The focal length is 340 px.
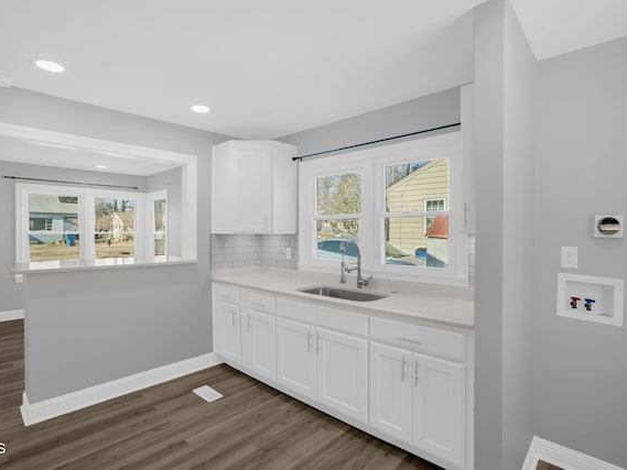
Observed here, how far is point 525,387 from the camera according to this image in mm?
1993

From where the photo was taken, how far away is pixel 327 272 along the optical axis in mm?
3450

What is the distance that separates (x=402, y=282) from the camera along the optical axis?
2.85 m

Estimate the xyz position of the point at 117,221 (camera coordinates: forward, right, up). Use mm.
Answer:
(6532, -3673, 247)

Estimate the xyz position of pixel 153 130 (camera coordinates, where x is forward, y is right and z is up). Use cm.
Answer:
(330, -151, 99)

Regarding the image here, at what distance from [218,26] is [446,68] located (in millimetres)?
1443

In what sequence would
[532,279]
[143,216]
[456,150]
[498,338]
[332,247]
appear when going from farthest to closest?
[143,216], [332,247], [456,150], [532,279], [498,338]

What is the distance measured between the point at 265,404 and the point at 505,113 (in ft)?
8.82

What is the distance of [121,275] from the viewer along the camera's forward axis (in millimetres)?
3166

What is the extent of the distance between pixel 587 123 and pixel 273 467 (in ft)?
9.17

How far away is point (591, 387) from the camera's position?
197 centimetres

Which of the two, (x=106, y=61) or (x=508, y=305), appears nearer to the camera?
(x=508, y=305)

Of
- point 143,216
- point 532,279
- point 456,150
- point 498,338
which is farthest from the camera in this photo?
point 143,216

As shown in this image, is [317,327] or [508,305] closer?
[508,305]

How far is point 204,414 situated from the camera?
273 cm

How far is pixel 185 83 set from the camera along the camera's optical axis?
8.29ft

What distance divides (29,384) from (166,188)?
388 cm

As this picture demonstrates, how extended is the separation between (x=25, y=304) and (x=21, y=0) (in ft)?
6.92

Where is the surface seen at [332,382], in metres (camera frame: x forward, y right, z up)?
(2.54, 0.14, -1.09)

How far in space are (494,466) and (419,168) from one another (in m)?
2.08

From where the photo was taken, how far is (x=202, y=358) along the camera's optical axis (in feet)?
11.9

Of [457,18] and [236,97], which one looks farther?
[236,97]

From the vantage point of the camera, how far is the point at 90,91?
2661 millimetres
